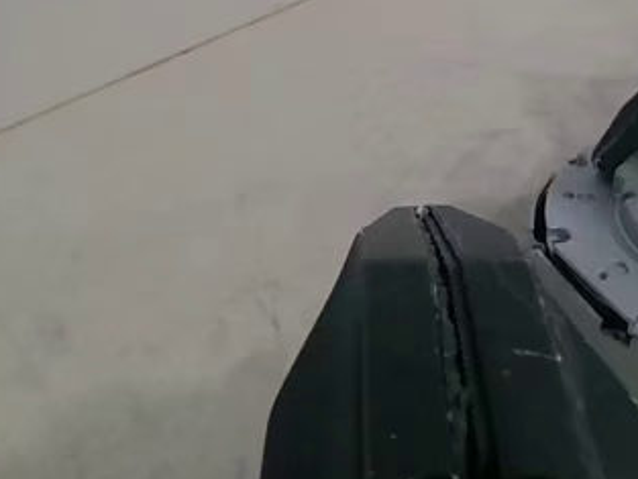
sensor-to-point at <577, 343> distance (millimeters): 70
the point at <429, 176> z-depth (millimeters): 279
viewer distance to the point at <62, 408> (millimeters): 218
farther item, the point at <420, 255> vs the point at <251, 39>: point at <251, 39>
